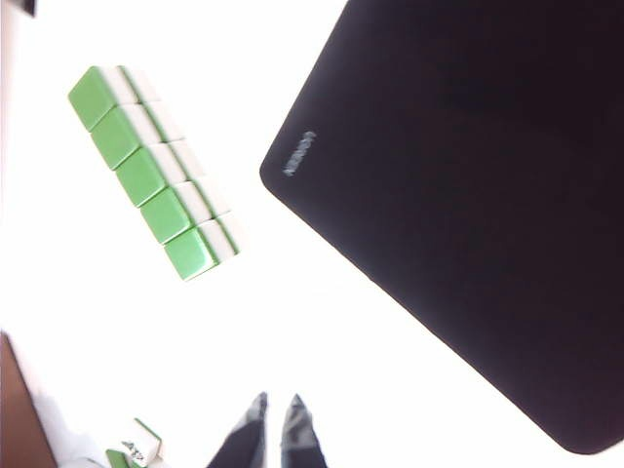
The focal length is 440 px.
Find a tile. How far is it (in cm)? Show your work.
Position in the image: (150, 170)
Edge pixels: (124, 186), (174, 157)
Size in pixels = √((174 − 124)² + (186 − 157)²) = 58 px
Actual size ≈ 4.4 cm
Distance = focal length × actual size ÷ size in pixels = 440 × 4.4 ÷ 58 = 33.4 cm
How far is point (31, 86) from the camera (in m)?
0.413
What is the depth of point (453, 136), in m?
0.253
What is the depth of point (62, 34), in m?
0.373
